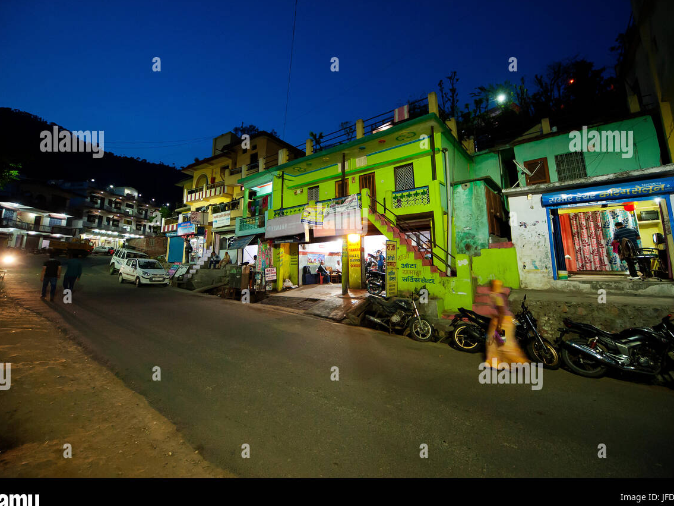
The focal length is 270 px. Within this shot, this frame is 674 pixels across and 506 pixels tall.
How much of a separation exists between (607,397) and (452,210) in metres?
9.74

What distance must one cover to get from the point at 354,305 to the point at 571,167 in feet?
41.3

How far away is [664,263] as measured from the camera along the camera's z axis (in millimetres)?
9401

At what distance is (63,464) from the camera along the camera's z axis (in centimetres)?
259

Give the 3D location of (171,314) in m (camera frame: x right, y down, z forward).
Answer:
(-5.74, 2.11, 9.51)

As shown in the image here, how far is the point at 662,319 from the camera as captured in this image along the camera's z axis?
5548 millimetres

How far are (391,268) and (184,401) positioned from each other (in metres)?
8.77

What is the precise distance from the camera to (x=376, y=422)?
11.8 feet

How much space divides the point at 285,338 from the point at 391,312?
3.53 meters

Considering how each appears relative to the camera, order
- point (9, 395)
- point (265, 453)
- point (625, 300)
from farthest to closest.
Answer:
point (625, 300), point (9, 395), point (265, 453)

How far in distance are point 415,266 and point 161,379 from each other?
8626 mm

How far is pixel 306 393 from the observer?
14.4 feet

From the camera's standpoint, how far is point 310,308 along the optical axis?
11.7 metres

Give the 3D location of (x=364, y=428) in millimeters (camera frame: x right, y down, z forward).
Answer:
(338, 2163, 3451)

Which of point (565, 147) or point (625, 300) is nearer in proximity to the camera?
point (625, 300)

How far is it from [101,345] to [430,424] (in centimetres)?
696

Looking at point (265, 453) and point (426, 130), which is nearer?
point (265, 453)

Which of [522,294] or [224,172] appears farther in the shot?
[224,172]

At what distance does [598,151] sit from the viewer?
505 inches

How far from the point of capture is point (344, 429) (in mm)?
3428

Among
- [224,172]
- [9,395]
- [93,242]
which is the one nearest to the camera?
[9,395]

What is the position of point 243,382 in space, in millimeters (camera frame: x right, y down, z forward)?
(-1589, 2169, 4680)

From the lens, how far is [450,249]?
12920mm
